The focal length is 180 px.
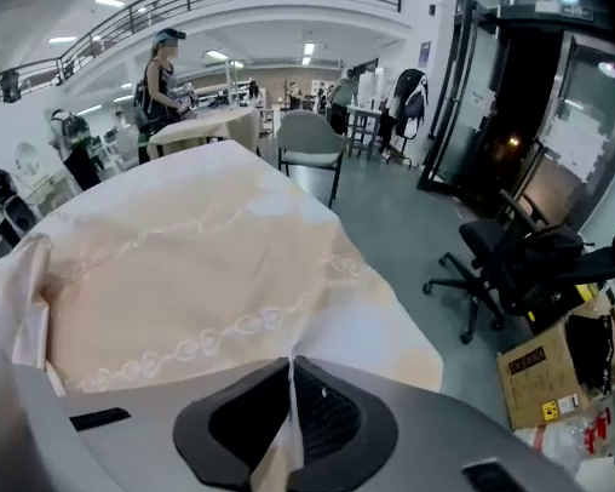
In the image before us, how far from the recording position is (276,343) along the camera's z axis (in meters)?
0.118

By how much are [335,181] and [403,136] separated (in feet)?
6.670

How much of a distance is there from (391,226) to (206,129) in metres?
1.636

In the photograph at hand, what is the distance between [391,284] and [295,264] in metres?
1.173

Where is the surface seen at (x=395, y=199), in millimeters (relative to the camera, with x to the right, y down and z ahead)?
(982, -535, 1973)

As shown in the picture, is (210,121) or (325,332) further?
(210,121)

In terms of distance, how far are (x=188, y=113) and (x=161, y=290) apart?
75.21 inches

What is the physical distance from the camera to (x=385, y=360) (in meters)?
0.119

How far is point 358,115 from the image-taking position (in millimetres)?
2504

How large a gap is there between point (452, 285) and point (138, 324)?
4.799 ft

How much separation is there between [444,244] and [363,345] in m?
1.847

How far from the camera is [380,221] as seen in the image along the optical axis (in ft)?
5.385

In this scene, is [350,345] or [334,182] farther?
[334,182]

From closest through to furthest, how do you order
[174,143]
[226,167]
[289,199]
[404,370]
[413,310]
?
[404,370]
[289,199]
[226,167]
[413,310]
[174,143]

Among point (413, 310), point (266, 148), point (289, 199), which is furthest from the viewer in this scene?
point (266, 148)

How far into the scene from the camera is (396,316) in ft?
0.454

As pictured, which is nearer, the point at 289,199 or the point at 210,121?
the point at 289,199

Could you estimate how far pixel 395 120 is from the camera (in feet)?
9.310

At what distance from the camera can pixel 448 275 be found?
4.065ft

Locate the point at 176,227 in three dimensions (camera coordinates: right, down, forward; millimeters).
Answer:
(-166, -28, 201)

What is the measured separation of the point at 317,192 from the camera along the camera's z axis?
6.350 ft

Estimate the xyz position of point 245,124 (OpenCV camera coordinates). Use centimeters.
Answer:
(-51.0, -106.0, 139.9)

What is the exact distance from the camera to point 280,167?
4.822 ft
